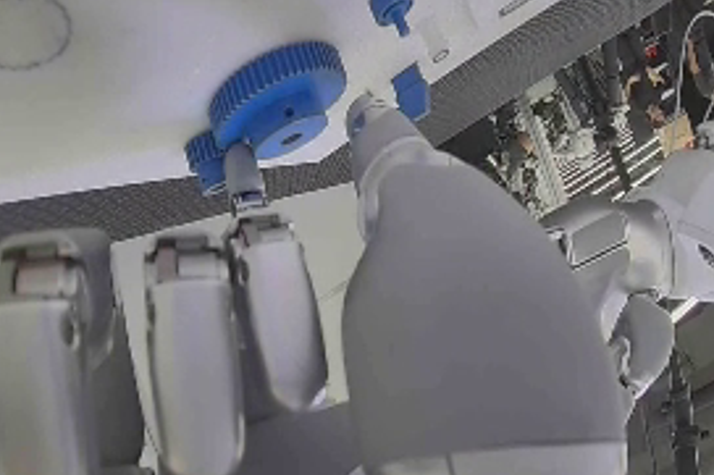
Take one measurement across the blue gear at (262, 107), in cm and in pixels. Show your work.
Real span ≈ 5.9 cm
Opposite edges: (210, 125), (345, 80)
Span in pixels = √((345 - 210)² + (125 - 80)²) = 142 px
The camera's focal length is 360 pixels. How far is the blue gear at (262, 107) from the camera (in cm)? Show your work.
Distance from the camera = focal length · real span / span in pixels = 360 · 5.9 / 142 = 15.0 cm
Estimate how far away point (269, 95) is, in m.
0.135
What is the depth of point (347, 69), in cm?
17.7
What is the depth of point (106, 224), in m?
0.218
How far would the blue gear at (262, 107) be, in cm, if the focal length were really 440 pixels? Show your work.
Distance from the camera = focal length · real span / span in pixels = 440 · 5.9 / 142 = 18.3 cm
